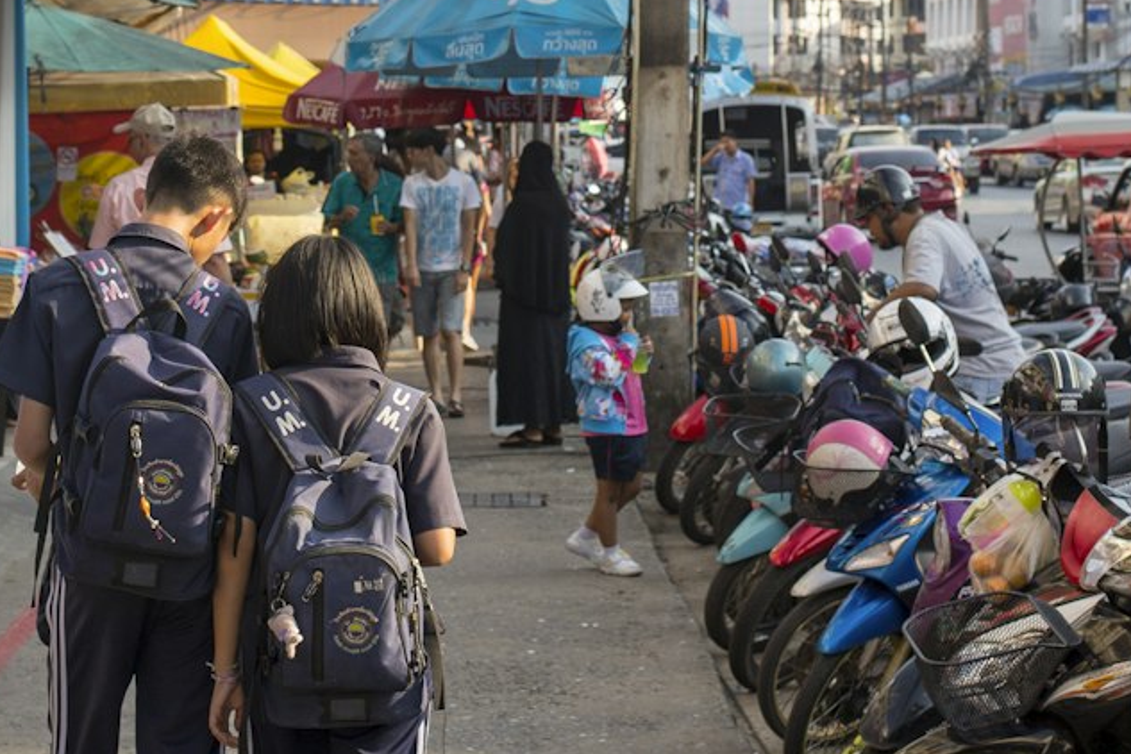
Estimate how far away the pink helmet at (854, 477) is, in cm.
760.9
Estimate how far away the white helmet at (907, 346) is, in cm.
844.5
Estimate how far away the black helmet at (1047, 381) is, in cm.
756.8
